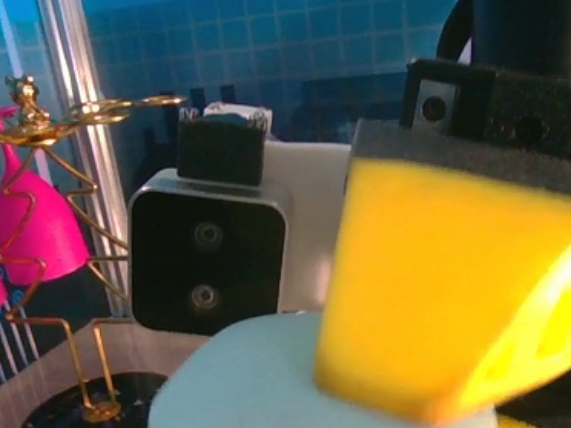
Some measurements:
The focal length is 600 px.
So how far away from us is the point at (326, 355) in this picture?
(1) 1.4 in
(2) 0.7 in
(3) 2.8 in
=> 3
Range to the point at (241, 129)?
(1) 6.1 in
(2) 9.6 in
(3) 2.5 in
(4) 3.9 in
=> 1
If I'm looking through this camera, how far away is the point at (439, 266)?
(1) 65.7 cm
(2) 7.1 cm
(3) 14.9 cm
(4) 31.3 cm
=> 2
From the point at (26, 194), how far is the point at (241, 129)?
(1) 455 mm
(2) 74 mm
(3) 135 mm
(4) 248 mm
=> 1
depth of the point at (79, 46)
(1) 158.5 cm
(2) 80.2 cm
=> 2
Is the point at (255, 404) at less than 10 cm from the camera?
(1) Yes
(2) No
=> 1
